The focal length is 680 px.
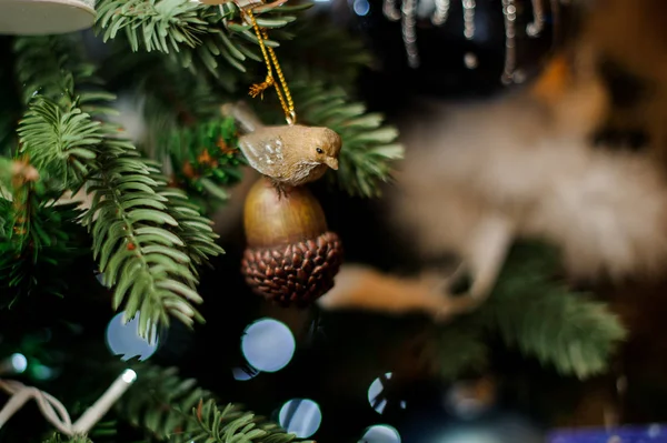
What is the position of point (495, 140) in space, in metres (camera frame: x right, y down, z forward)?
(0.16, -0.08, 0.65)

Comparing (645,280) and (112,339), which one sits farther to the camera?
(645,280)

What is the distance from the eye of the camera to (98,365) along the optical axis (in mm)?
401

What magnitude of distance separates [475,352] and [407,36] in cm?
25

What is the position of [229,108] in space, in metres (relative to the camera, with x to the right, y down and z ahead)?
(-0.06, -0.07, 0.39)

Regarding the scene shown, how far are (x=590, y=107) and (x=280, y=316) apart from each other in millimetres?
375

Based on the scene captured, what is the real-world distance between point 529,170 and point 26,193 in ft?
1.60

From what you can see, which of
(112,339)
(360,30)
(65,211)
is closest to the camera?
(65,211)

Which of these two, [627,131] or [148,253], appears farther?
[627,131]

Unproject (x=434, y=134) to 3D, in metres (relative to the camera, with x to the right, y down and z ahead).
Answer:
(0.10, -0.08, 0.64)

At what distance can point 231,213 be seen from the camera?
0.53 metres

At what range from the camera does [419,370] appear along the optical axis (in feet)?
1.88

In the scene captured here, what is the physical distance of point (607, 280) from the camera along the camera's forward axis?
0.68 metres

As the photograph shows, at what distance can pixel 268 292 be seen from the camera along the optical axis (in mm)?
347

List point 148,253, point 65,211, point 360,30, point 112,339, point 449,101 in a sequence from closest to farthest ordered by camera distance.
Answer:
point 148,253 < point 65,211 < point 112,339 < point 360,30 < point 449,101

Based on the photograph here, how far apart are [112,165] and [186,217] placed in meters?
0.04

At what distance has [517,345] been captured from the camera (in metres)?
0.60

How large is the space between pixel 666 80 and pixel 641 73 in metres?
0.02

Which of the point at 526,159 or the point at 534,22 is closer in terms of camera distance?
the point at 534,22

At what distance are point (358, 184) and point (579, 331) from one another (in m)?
0.25

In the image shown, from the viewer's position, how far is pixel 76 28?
0.31 metres

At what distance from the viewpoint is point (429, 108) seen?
0.64 m

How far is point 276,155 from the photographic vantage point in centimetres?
32
